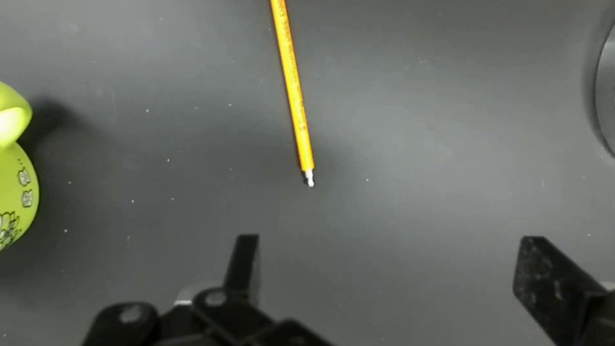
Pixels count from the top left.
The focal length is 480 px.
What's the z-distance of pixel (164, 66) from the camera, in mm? 284
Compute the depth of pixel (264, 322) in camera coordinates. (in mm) 103
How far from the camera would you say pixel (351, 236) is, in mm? 316
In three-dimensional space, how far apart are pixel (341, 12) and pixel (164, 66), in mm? 110
